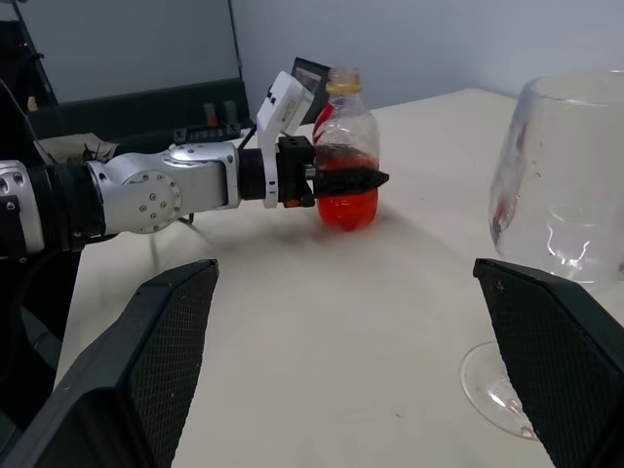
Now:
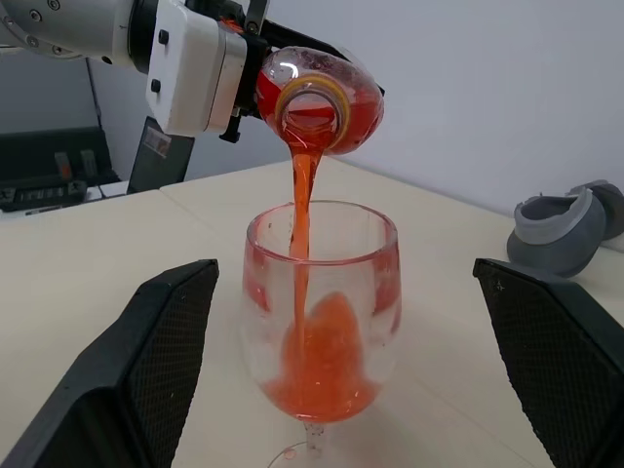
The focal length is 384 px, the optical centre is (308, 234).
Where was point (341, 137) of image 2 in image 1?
moved
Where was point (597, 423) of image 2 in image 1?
on the gripper
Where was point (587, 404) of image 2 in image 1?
on the gripper
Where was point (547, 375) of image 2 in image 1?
on the gripper
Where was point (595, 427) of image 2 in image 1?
on the gripper
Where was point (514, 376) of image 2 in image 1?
on the gripper
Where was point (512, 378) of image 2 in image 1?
on the gripper
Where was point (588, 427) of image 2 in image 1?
on the gripper
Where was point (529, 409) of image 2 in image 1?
on the gripper
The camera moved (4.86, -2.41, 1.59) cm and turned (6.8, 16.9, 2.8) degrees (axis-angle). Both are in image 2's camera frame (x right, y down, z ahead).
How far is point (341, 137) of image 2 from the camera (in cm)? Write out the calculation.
Match in image 1: it moved, so can't triangulate
Estimated depth ≈ 17.1 cm
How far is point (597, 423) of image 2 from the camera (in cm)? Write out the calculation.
Match in image 1: it moves with the camera, so can't triangulate
Estimated depth ≈ 6.2 cm
